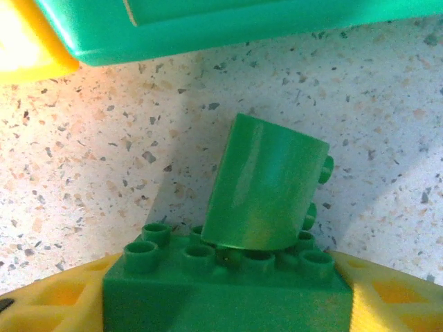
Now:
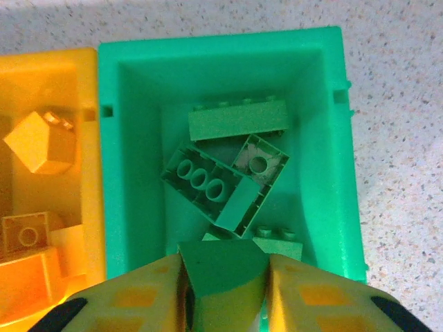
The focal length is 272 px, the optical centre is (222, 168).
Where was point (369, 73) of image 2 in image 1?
out of view
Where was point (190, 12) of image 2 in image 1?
out of view
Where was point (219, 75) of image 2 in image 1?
out of view
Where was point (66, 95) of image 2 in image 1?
out of view
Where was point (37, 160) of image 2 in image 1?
out of view
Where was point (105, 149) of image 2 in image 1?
out of view
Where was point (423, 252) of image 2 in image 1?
out of view
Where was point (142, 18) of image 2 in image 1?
out of view
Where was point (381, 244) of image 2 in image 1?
out of view
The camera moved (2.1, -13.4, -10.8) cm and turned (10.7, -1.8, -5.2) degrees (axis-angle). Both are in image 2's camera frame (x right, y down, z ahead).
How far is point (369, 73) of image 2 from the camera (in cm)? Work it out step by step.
In image 1: out of view, so can't triangulate
Depth by eye ≈ 20.4 cm
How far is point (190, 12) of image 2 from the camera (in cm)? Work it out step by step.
In image 1: out of view, so can't triangulate
Depth by eye ≈ 21.4 cm
